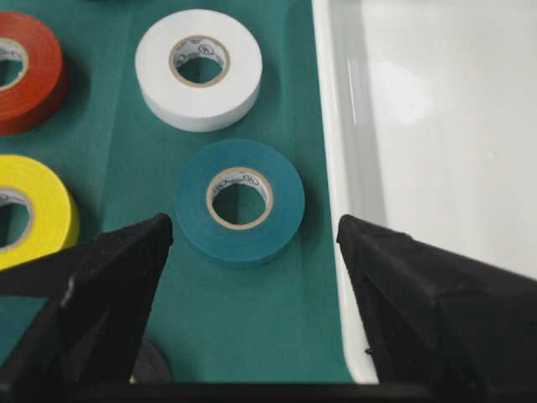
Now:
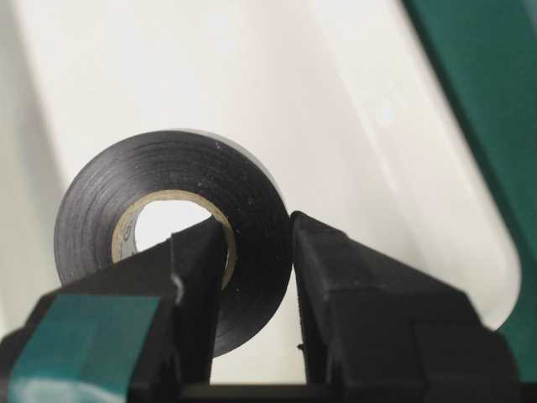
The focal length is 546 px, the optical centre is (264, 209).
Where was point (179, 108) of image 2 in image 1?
[481, 135]
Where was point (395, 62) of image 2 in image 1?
out of view
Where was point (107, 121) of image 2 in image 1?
[422, 128]
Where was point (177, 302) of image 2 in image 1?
on the gripper
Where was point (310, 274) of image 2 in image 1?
on the gripper
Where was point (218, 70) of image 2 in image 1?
[517, 114]
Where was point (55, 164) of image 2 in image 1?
[376, 149]
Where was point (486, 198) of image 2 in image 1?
out of view
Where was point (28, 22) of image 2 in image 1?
[375, 37]
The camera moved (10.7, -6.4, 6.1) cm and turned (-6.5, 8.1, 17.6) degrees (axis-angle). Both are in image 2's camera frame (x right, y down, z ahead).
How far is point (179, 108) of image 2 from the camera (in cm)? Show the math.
Match in image 1: (481, 135)
Lens distortion: small
Without the rotation = (481, 135) rotated by (6.5, -8.1, -17.6) degrees = (361, 26)
Disparity in x = 361 - 179 = 182 px
Pixels from centre = 361 - 264 = 97 px
Depth = (focal length * move right - pixels from centre * move ahead) / disparity = (546 * 10.7 - 97 * 6.1) / 182 = (5842.2 - 591.7) / 182 = 5250.5 / 182 = 28.8 cm
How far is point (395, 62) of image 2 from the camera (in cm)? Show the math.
Match in image 1: out of view, so can't triangulate
Estimated depth: about 27.5 cm
